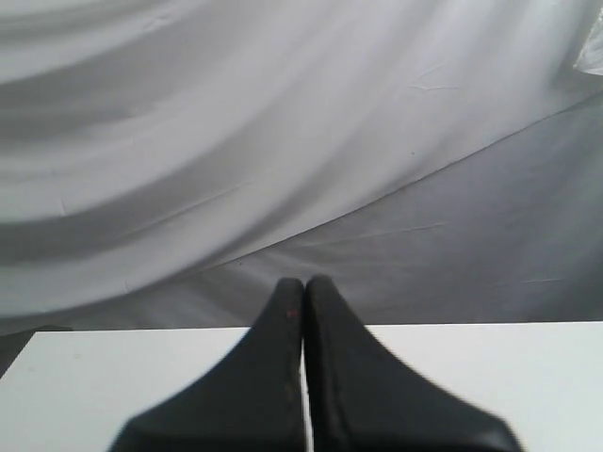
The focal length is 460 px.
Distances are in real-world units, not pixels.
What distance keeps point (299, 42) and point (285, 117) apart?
95 mm

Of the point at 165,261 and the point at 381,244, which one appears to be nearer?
the point at 165,261

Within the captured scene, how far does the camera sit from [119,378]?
26.61 inches

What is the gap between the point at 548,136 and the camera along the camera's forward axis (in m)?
0.797

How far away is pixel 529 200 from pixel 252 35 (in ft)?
1.965

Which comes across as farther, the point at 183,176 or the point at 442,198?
the point at 442,198

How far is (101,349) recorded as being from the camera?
0.727 meters

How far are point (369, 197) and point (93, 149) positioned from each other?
15.56 inches

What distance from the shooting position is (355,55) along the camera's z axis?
602mm

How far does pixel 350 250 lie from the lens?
2.602 feet

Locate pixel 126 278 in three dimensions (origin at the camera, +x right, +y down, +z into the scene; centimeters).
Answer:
(-24.4, 10.4, 65.8)

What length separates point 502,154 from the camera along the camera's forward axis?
31.09 inches

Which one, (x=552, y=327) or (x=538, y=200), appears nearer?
(x=552, y=327)

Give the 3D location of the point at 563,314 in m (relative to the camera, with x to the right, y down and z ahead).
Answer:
(0.571, 0.238, 1.013)

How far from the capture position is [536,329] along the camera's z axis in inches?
26.48

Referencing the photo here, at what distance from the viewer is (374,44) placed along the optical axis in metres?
0.603

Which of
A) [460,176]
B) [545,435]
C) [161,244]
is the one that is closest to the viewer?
[545,435]

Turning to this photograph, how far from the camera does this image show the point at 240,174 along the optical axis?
2.079 feet

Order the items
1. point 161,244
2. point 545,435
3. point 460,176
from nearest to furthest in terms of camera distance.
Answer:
point 545,435 < point 161,244 < point 460,176

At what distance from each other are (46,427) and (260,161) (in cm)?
45.1

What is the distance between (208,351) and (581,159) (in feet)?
2.375

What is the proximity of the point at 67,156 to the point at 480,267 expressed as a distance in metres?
0.737

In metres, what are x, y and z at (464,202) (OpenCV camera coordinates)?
(0.288, -0.004, 0.818)
